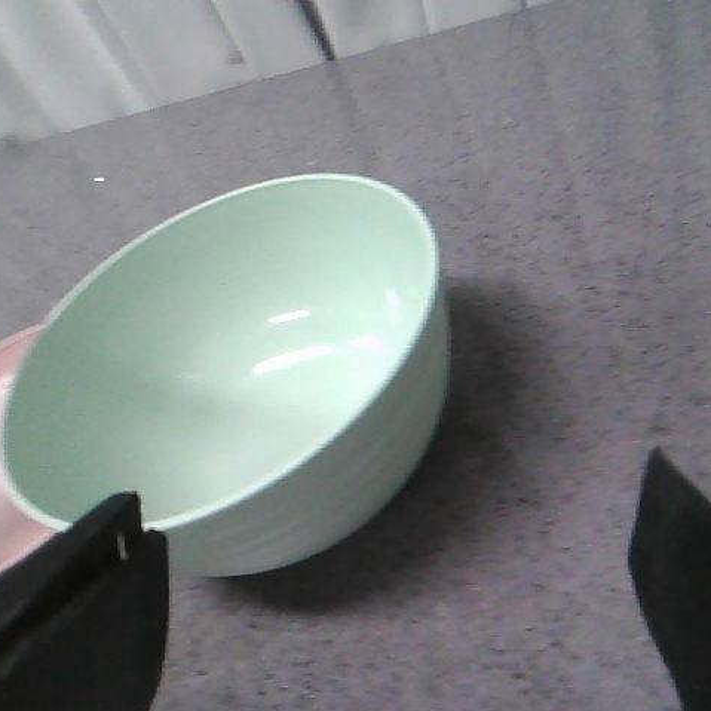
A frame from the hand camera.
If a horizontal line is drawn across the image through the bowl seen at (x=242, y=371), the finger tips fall below it.
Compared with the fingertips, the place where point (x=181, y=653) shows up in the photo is lower.
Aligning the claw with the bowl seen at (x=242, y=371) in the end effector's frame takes 8 centimetres to the left and 8 centimetres down.
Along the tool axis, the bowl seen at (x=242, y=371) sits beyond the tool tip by 26 centimetres.
